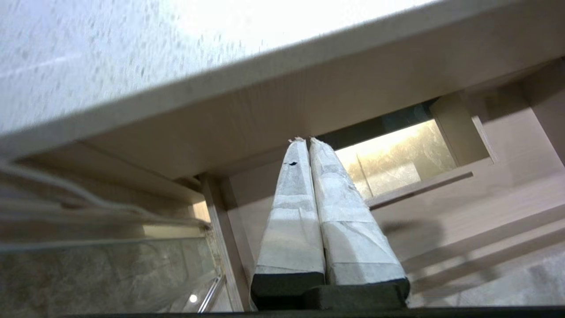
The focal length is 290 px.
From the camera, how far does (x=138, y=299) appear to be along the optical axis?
3.107 feet

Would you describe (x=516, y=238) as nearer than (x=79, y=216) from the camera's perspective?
No

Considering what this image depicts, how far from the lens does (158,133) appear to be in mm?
332

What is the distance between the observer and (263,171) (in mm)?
786

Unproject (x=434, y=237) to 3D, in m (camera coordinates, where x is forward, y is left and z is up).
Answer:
(0.743, -0.402, -0.194)

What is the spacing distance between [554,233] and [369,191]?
39.4 cm

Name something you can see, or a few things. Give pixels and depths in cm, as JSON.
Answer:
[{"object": "drawer", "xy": [441, 207], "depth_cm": 75.9}]

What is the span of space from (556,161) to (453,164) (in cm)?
26.8

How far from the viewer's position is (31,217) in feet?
1.08

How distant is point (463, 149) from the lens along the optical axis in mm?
748

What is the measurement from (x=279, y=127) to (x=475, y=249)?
1.773ft

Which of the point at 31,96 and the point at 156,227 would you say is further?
the point at 156,227

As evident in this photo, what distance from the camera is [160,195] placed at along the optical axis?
0.63m

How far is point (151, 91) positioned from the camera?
232 mm

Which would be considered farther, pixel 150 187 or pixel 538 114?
pixel 538 114

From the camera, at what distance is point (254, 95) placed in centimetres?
30.8

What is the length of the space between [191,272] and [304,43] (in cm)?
89.7

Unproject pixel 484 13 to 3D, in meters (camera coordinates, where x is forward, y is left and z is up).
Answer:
(0.287, -0.207, 0.153)
